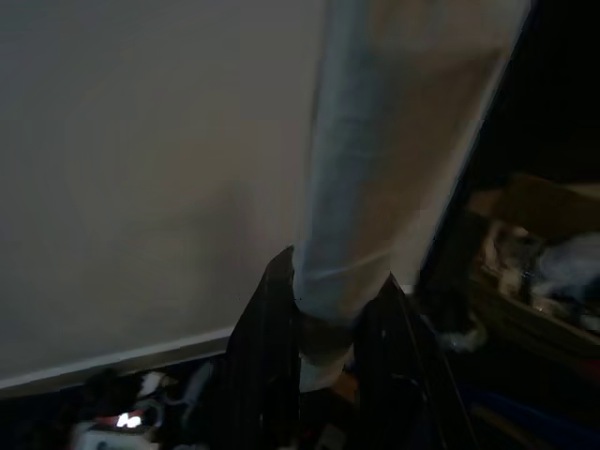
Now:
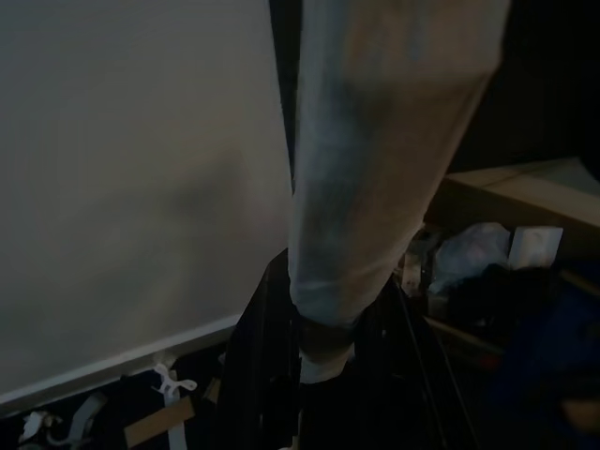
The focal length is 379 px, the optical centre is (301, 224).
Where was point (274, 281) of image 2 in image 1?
on the gripper
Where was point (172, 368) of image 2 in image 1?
hidden
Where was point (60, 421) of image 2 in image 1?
[175, 382]
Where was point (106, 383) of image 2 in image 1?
[218, 353]
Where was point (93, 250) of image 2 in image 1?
[276, 217]
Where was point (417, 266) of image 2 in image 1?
[517, 270]
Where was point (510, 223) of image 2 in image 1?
out of view
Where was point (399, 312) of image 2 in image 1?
on the gripper
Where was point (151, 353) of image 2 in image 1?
hidden
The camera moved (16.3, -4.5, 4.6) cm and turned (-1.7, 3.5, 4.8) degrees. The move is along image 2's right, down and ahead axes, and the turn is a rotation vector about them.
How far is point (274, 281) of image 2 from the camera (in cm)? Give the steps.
Match in image 1: it moves with the camera, so can't triangulate
Depth by eye ≈ 7.7 cm
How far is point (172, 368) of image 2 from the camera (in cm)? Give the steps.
Match in image 1: hidden, so can't triangulate
Depth by eye ≈ 66.4 cm
